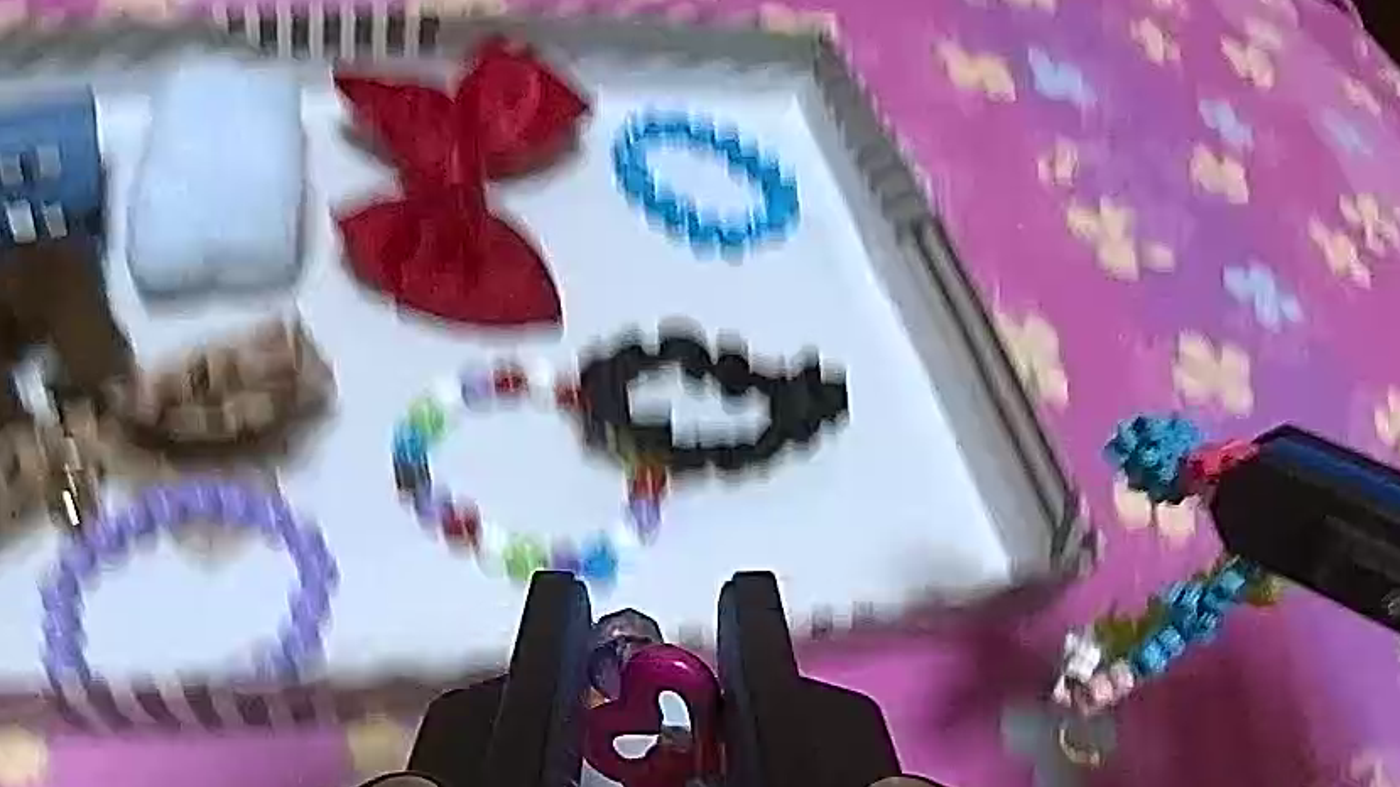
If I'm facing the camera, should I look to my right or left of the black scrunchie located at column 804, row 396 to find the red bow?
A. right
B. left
A
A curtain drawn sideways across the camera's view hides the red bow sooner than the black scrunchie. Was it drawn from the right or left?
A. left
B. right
A
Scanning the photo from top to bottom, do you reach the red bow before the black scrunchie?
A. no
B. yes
B
